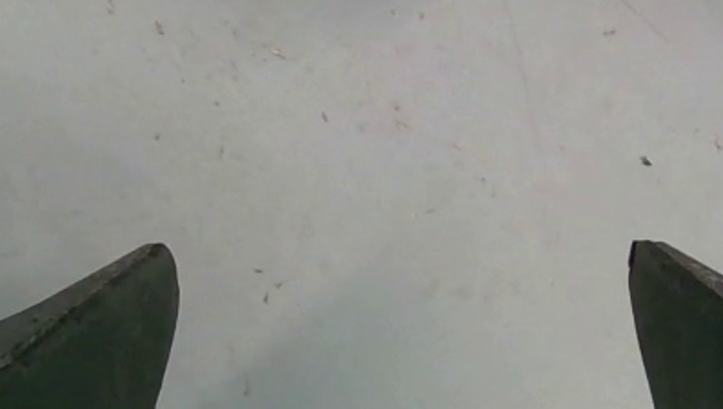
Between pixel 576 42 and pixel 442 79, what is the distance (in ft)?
0.198

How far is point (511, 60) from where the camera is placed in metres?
0.283

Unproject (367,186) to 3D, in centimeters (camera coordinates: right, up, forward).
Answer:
(0.3, 0.6, 24.9)

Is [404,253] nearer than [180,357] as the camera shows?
No

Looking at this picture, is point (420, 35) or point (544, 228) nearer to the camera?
point (544, 228)

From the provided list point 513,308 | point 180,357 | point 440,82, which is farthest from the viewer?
point 440,82

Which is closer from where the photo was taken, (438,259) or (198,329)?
(198,329)

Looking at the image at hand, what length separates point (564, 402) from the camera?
0.228 meters

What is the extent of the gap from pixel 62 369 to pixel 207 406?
0.111 metres

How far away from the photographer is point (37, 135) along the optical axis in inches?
9.33

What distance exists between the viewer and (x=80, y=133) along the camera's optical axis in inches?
9.45

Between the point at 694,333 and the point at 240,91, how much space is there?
17.7cm

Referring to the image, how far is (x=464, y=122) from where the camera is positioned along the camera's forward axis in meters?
0.267

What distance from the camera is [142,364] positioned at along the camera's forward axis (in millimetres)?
134

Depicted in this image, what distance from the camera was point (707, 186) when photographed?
0.273m

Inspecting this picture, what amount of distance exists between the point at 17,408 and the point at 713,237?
23.5 centimetres

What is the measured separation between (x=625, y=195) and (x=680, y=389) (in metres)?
0.154

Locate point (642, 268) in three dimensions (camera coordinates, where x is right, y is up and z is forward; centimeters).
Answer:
(5.2, -1.2, 14.0)

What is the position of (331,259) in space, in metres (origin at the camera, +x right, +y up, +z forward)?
(-0.008, -0.016, 0.236)

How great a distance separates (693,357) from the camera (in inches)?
4.55

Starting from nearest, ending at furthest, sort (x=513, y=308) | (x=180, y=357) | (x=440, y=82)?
(x=180, y=357) < (x=513, y=308) < (x=440, y=82)

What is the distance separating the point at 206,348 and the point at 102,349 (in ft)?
0.337

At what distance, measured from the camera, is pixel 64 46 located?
25.3 centimetres
